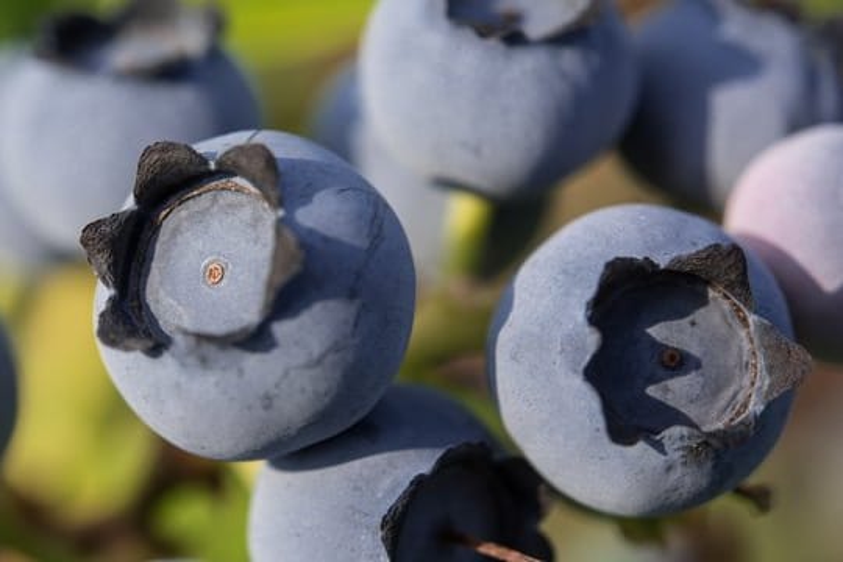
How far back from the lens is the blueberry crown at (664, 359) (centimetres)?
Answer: I'd say 10.5 centimetres.
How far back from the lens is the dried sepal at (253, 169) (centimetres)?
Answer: I'd say 10.1 centimetres.
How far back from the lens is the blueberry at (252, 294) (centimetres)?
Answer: I'd say 10.0 centimetres.
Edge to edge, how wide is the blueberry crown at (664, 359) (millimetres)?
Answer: About 10 millimetres.
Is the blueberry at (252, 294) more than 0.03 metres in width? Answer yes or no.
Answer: no
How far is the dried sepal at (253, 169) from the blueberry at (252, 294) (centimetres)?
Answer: Roughly 0.6 centimetres.
